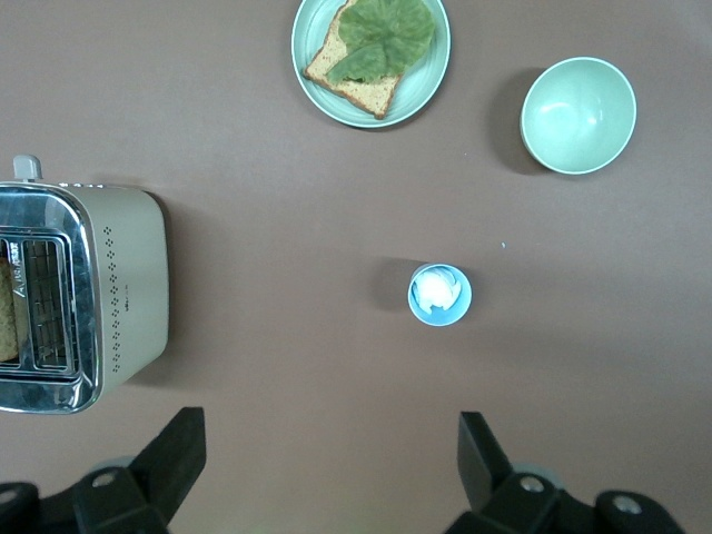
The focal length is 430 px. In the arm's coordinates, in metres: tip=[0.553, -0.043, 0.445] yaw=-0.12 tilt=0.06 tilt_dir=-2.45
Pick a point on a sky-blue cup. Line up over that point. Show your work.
Sky-blue cup: at (441, 317)
Where the gripper would land: (365, 274)
Error right in the image ≈ 0.103 m
Error up in the image ≈ -0.055 m
Image right, in the arm's axes = (cos(yaw), sin(yaw)) = (cos(-0.12), sin(-0.12)) = (0.993, -0.120)
Image up, in the arm's axes = (-sin(yaw), cos(yaw)) = (0.120, 0.993)
Move = error right * image right + error up * image up = 0.103 * (0.993, -0.120) + (-0.055) * (0.120, 0.993) = (0.096, -0.067) m
New position = tip + move = (0.553, -0.043) + (0.096, -0.067) = (0.649, -0.110) m
Length of the move = sqrt(0.096^2 + (-0.067)^2) = 0.117 m
Already lined up (within 0.02 m)? 0.117 >= 0.02, so no
